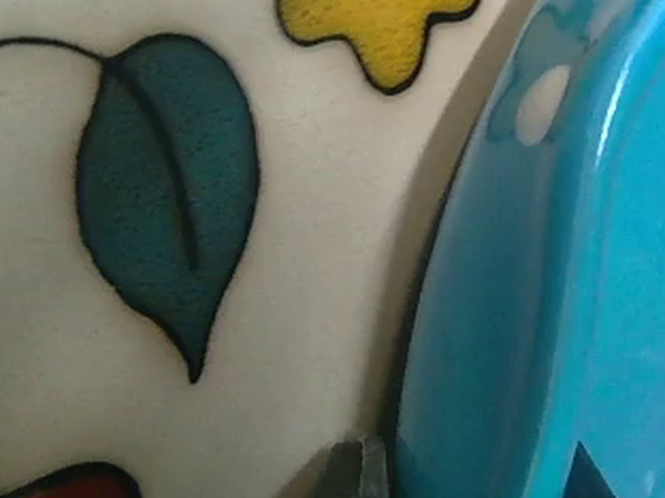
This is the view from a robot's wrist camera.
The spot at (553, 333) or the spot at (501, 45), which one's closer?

The spot at (553, 333)

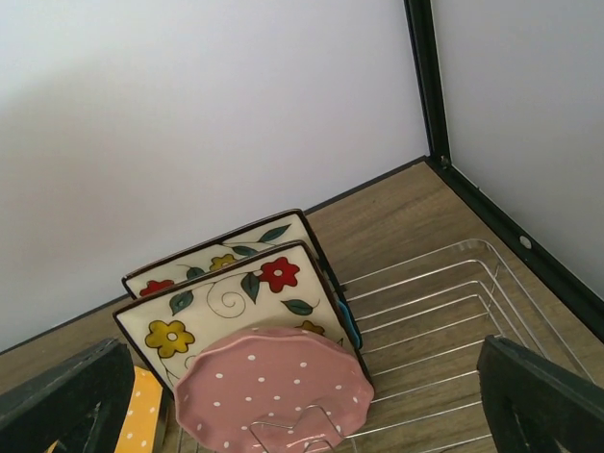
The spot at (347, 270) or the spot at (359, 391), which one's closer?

The spot at (359, 391)

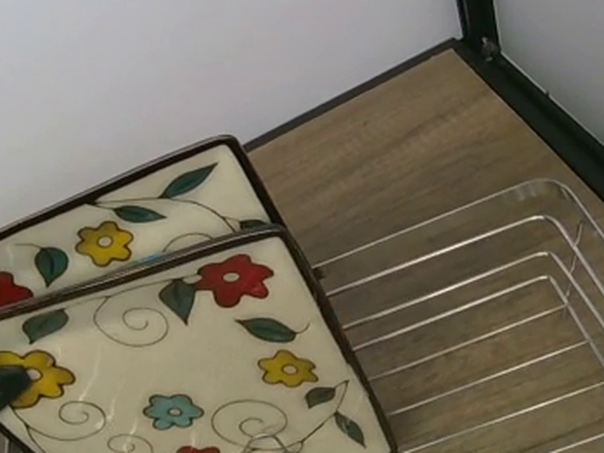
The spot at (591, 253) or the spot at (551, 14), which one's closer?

The spot at (591, 253)

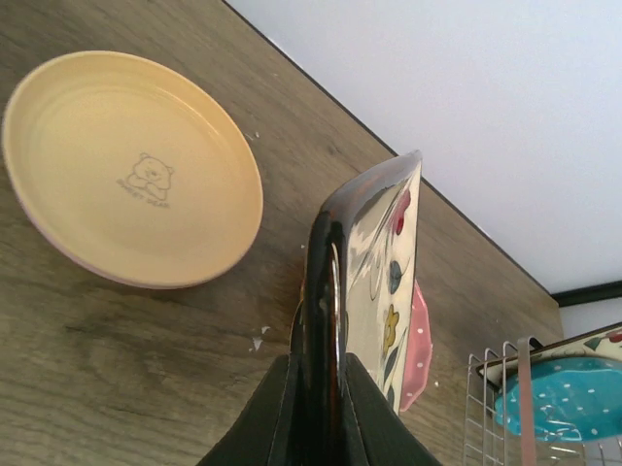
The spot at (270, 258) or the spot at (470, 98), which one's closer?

The spot at (270, 258)

